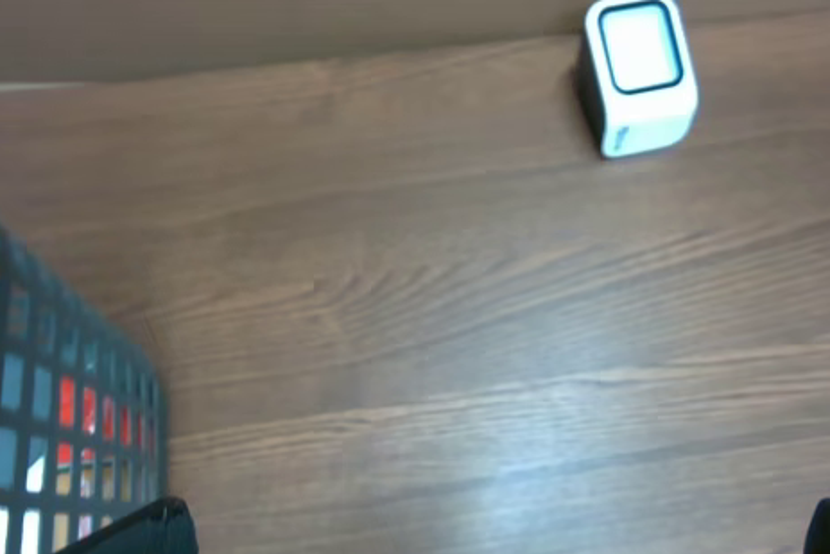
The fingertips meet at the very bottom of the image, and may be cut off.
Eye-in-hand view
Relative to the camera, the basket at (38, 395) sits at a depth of 289 millimetres.
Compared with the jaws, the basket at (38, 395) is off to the left.
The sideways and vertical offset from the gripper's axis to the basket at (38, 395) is 225 millimetres to the left and 87 millimetres down.
